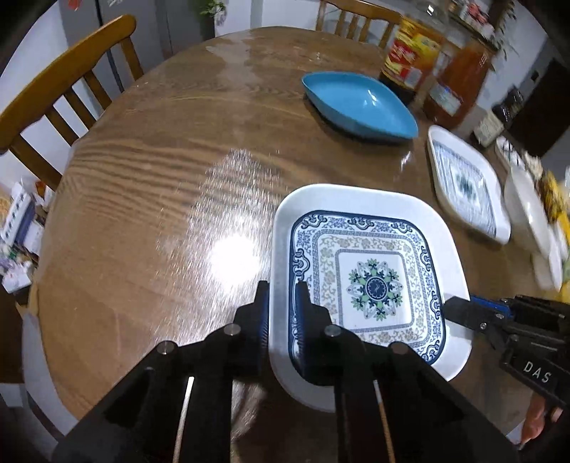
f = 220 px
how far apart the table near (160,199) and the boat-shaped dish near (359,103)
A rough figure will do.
0.27 m
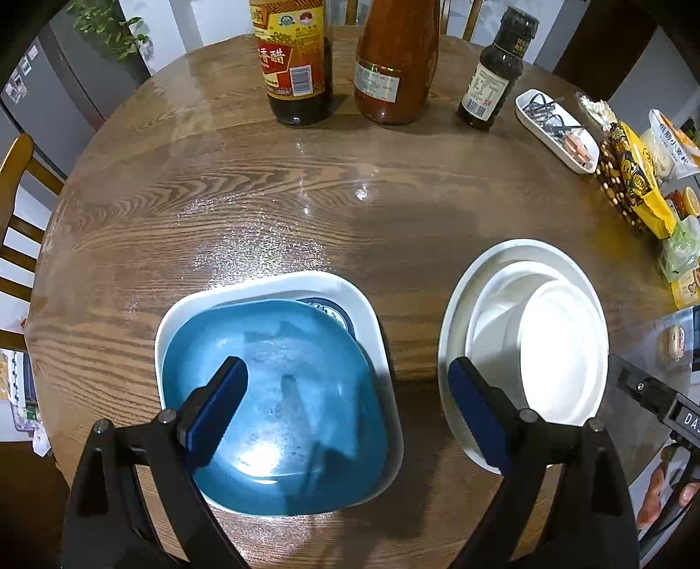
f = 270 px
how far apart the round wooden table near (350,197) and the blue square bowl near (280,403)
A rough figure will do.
0.16 m
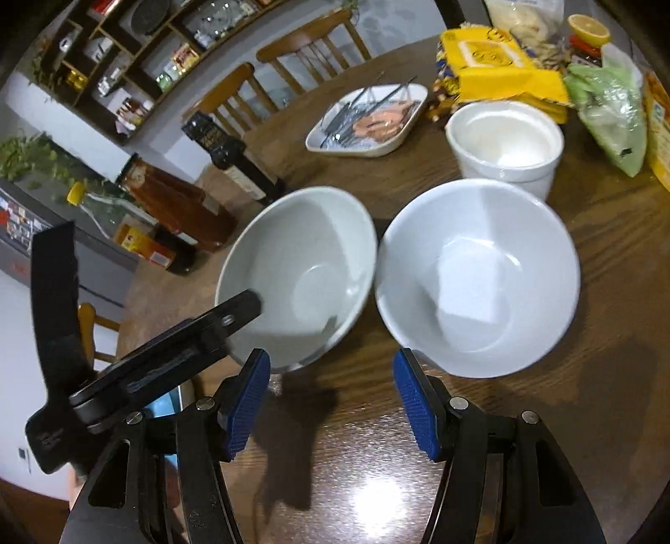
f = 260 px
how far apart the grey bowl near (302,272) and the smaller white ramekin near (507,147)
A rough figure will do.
0.21 m
